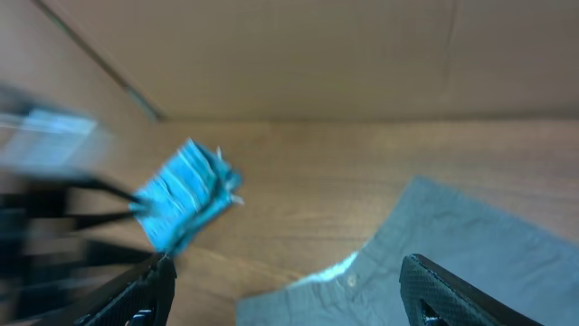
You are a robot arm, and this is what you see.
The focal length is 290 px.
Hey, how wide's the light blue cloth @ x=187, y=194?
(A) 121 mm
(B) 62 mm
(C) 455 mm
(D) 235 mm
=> (D) 235 mm
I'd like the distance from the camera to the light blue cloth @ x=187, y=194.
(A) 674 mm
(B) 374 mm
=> (A) 674 mm
